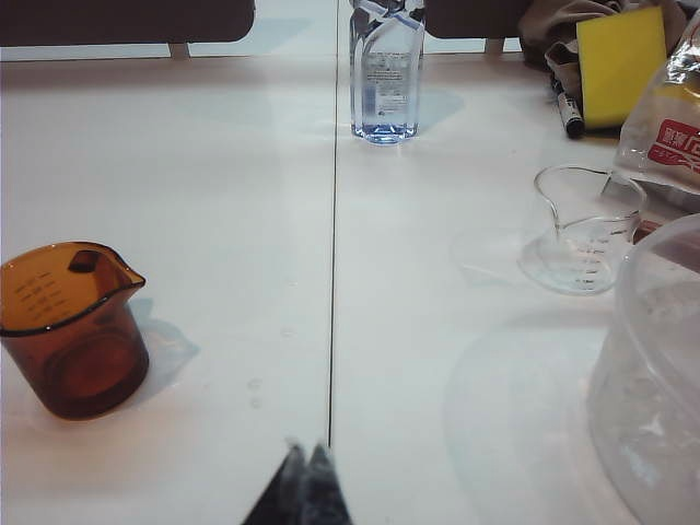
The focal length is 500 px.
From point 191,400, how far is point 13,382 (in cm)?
9.2

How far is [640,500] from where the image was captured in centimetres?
18.9

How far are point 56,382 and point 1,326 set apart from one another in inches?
1.26

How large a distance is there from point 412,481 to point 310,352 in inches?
3.29

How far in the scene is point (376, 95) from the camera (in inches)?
16.90

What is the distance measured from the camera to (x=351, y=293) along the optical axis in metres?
0.294

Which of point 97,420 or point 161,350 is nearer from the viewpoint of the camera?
point 97,420

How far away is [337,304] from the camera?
0.941ft

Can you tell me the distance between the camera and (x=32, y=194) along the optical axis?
1.265ft

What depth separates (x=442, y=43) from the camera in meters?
0.680

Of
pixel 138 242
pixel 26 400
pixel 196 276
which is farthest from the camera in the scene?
pixel 138 242

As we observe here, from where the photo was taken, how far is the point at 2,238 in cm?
34.0

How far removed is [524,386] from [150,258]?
23.7cm

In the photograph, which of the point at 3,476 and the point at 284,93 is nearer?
the point at 3,476

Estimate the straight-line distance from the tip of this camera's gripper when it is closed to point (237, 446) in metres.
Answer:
0.136

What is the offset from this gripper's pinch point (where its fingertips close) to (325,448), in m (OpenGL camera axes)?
(-0.004, -0.044, -0.120)

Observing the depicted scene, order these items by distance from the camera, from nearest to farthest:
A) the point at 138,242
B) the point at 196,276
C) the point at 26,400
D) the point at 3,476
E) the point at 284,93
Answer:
the point at 3,476
the point at 26,400
the point at 196,276
the point at 138,242
the point at 284,93

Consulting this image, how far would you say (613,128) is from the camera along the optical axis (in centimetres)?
44.9

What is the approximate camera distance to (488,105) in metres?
0.515

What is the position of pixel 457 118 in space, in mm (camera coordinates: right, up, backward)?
(100, 140, -491)

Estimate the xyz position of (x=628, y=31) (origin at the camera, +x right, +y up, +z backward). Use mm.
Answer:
(238, 201, -437)

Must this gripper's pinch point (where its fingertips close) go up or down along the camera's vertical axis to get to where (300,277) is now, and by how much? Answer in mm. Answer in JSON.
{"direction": "up", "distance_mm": 27}

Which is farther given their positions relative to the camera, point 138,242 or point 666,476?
point 138,242

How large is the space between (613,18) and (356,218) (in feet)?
1.019

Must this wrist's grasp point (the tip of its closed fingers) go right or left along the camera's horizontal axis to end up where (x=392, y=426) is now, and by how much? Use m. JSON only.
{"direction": "right", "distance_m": 0.025}

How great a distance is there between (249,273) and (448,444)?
0.158 m

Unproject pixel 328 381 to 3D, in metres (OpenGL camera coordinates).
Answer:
(-0.014, -0.059, -0.245)
